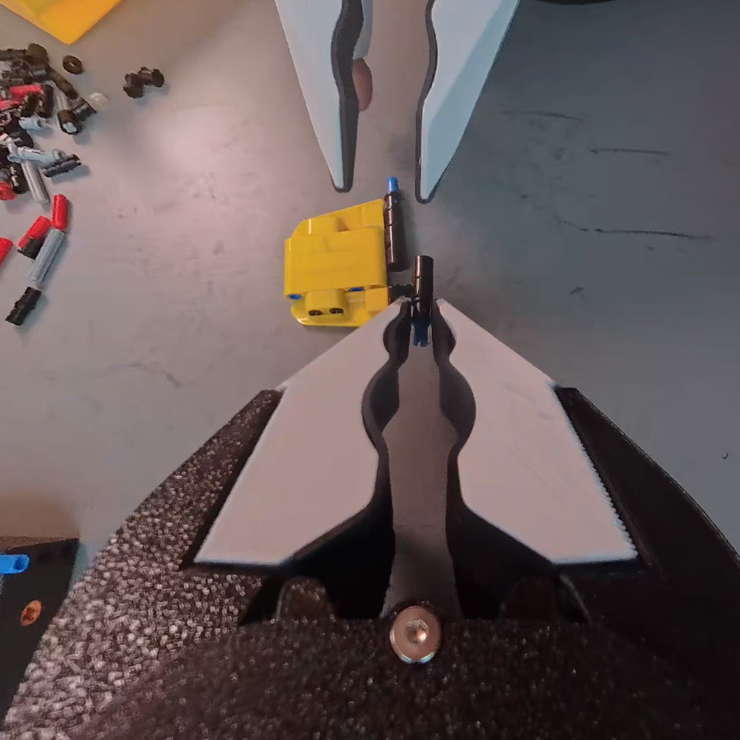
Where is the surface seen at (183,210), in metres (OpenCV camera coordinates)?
(-0.077, -0.069, 0.201)

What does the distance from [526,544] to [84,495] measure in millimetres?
166

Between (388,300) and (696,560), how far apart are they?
0.401 feet

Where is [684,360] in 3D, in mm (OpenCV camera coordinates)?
(110, -4, 141)

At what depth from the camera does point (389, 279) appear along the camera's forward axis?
17.2 centimetres

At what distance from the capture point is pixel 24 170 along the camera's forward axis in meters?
0.219

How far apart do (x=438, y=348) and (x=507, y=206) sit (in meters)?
0.079

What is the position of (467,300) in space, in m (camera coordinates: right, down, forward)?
(0.038, -0.027, 0.163)

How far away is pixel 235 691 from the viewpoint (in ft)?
0.168

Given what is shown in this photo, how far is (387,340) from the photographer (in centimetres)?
11.5

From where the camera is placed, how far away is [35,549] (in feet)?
0.509

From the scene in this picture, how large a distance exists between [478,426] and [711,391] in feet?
0.351

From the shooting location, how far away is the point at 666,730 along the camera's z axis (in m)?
0.042

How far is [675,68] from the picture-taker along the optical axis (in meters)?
0.168

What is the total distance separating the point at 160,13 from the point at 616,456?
11.60 inches

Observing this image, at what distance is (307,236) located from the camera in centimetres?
17.6

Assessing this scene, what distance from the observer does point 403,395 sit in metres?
0.160

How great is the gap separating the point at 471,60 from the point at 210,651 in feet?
0.475
